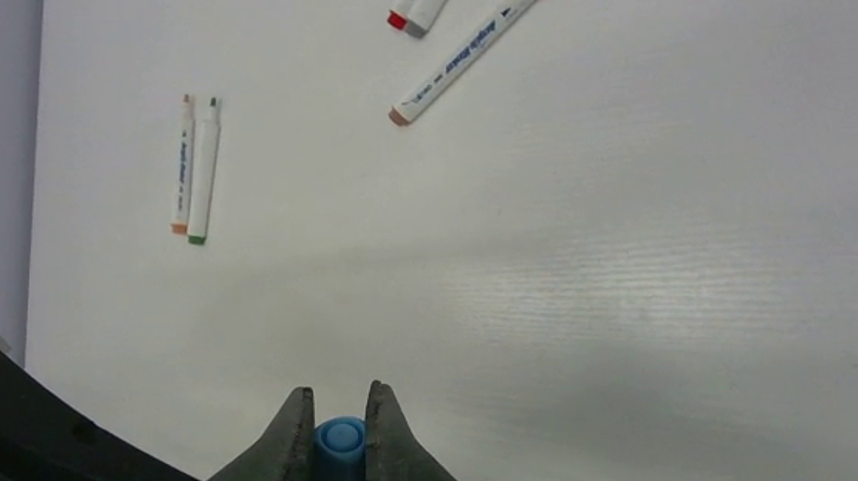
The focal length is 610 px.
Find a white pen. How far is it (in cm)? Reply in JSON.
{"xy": [204, 162], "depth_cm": 46.2}
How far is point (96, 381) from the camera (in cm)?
59.2
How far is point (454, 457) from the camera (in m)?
0.30
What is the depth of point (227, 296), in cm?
44.5
